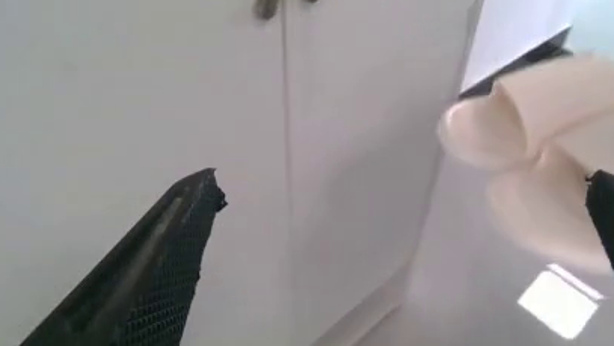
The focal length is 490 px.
Prompt: From this vantage point, how far off is the white slippers near x=566, y=123? Give it in centimeters. Digits only.
Response: 21.1

Prompt: Range to the spot at x=106, y=95? Give it in centimeters. Digits only.
Response: 26.5

Prompt: Which would the camera see as farther away: the spot at x=359, y=71 or the spot at x=89, y=165?
Response: spot at x=359, y=71

Prompt: Who's farther from the camera here, the spot at x=221, y=83 or the spot at x=460, y=319?
Response: spot at x=460, y=319

Prompt: Checking: how far is the spot at x=178, y=68 from my camera right now? Give it in centimeters. Digits only.
Response: 29.0

Prompt: Looking at this photo, what's the depth of the spot at x=204, y=20? Give it in centimeters. Digits only.
Response: 28.7

